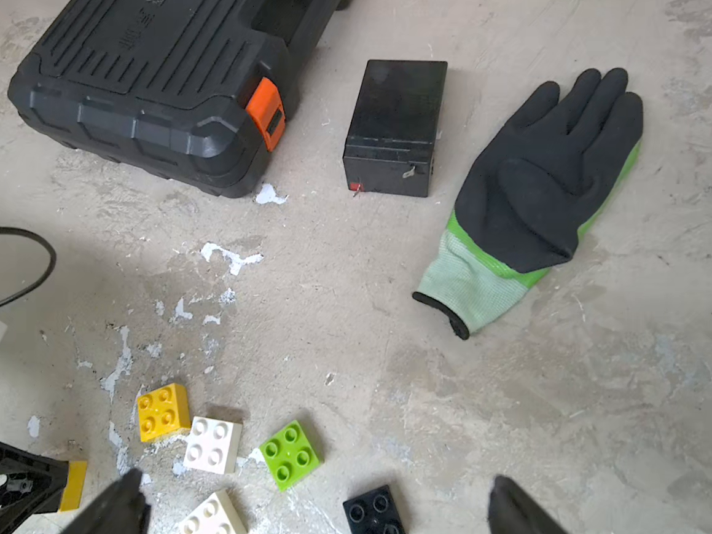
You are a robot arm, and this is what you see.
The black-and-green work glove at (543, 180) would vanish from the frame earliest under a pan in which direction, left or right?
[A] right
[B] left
B
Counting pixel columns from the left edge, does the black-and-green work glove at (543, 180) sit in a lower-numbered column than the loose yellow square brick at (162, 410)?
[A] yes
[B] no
B
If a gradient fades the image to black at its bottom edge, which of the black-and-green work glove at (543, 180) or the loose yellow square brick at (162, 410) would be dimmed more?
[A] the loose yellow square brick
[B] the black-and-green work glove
A
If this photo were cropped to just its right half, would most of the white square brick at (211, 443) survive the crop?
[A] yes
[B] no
B
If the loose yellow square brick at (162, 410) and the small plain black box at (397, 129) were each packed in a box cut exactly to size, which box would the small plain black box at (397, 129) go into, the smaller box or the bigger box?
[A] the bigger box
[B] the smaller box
A
